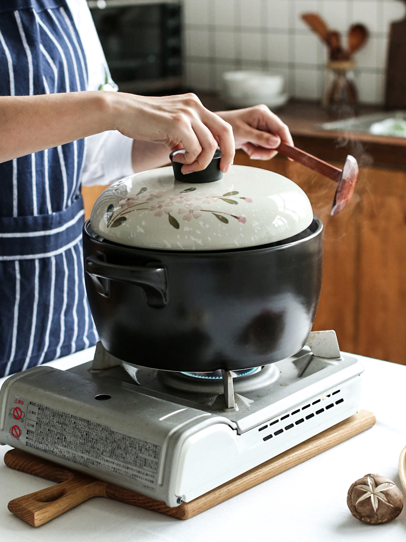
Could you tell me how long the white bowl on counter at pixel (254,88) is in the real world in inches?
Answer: about 6.5 inches
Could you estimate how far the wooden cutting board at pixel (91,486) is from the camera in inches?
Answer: about 39.6 inches
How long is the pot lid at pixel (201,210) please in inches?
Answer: about 8.2 inches
